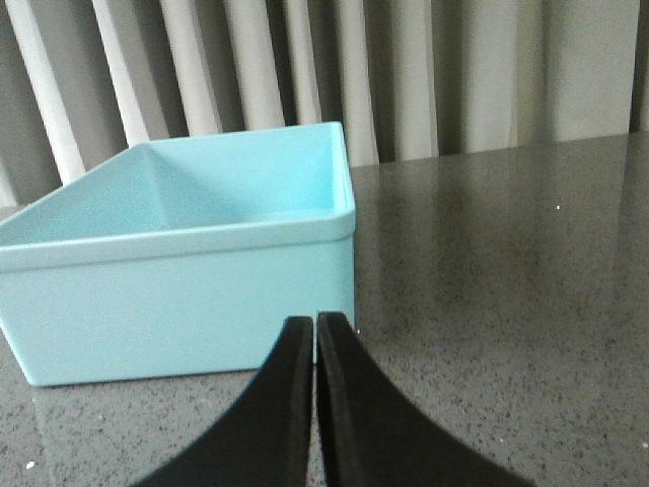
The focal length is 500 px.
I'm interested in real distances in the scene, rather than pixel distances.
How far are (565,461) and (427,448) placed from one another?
0.212 meters

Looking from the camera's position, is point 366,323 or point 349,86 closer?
point 366,323

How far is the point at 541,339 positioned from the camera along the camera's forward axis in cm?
32.0

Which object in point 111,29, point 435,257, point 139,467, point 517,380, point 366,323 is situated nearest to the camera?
point 139,467

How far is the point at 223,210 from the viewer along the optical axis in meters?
0.601

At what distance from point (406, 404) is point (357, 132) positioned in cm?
69.1

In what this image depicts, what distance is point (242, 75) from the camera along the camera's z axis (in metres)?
0.724

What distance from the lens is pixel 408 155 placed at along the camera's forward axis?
765 millimetres

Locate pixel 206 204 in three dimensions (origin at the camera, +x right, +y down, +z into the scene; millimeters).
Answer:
(-143, -20, 598)

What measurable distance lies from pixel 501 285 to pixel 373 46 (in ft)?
1.475

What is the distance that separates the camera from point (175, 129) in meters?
0.777

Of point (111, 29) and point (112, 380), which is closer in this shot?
point (112, 380)

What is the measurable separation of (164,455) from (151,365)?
0.223 feet

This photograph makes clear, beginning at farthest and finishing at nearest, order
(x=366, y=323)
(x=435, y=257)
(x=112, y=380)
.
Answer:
(x=435, y=257)
(x=366, y=323)
(x=112, y=380)

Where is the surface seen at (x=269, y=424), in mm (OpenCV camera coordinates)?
(-8, 29, 71)

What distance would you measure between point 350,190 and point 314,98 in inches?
17.66

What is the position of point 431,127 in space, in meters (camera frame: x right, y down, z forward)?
(0.158, -0.139, 0.739)

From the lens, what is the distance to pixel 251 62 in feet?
2.322

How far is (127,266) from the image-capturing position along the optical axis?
289mm

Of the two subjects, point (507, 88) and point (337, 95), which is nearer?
point (507, 88)

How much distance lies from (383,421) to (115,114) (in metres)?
0.796

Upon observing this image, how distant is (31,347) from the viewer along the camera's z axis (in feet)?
1.022

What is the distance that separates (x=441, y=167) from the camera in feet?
2.309
